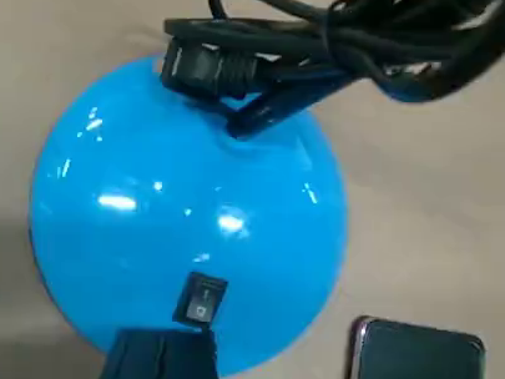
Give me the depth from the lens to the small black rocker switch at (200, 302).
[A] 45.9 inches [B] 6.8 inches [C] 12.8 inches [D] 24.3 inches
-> B
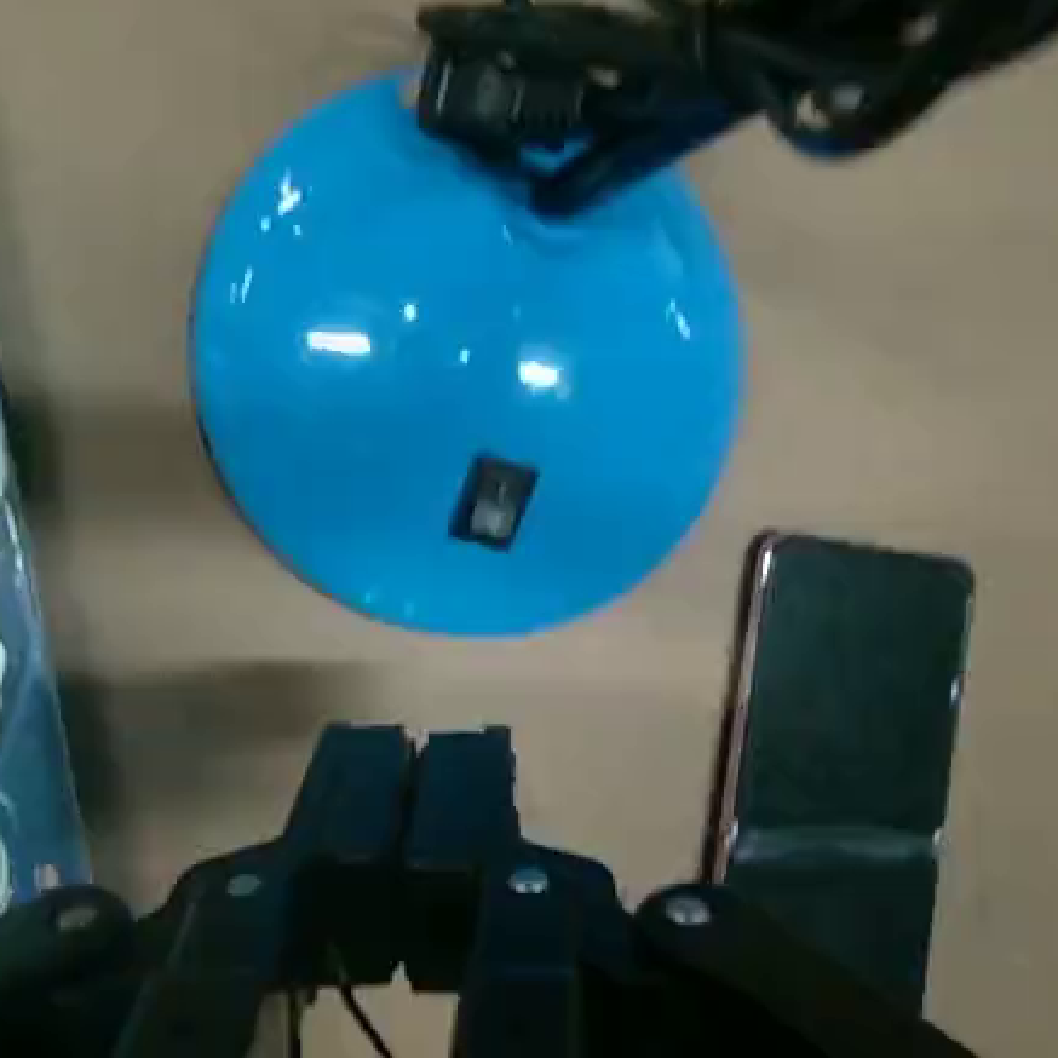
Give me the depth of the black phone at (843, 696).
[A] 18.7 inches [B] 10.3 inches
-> B
